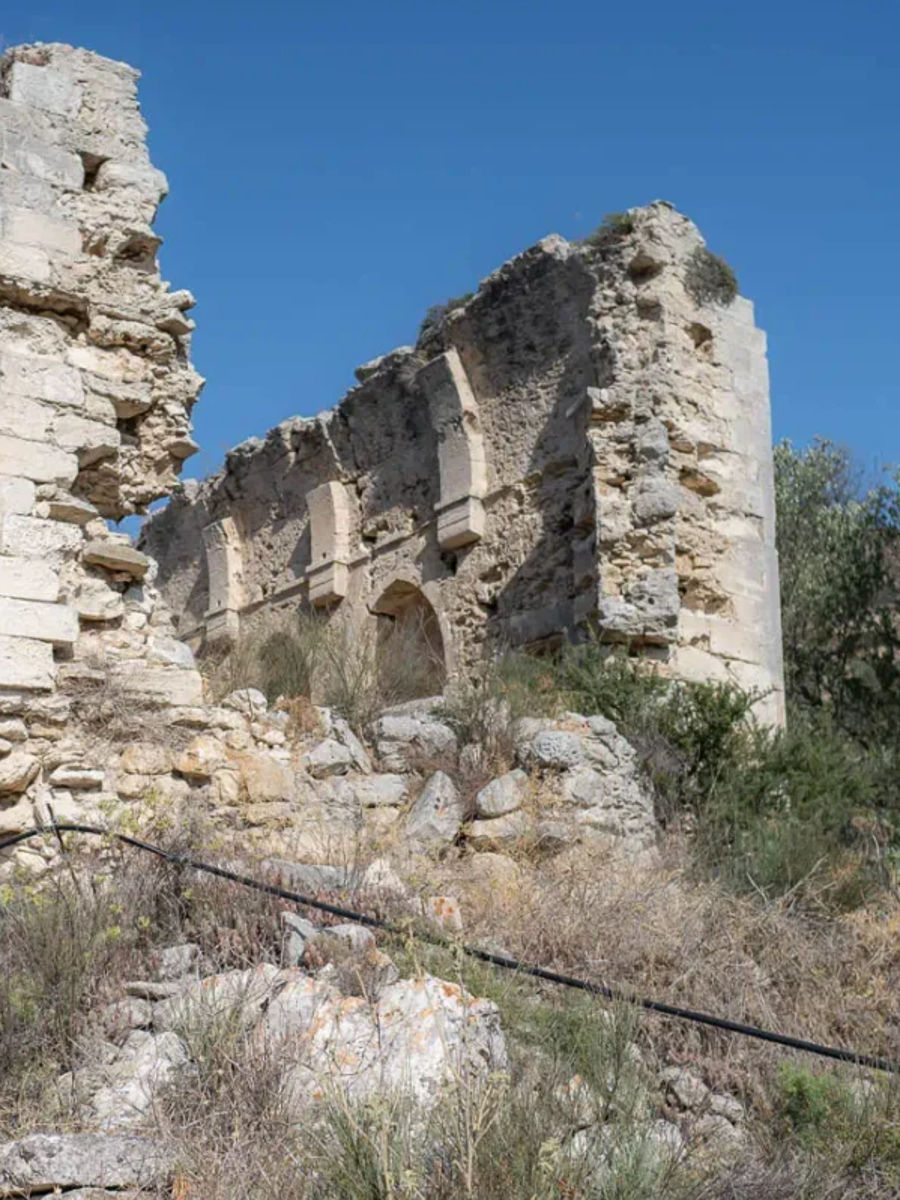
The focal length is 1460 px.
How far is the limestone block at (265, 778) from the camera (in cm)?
751.6
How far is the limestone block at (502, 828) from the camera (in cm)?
721.9
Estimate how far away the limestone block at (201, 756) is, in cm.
743.8
